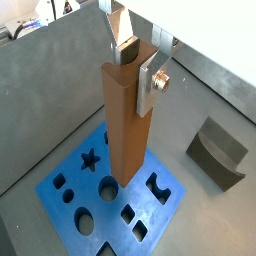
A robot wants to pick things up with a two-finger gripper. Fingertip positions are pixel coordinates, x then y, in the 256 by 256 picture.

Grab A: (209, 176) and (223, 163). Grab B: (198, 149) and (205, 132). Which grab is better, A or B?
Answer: A

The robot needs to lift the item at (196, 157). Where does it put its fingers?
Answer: [[219, 156], [228, 192]]

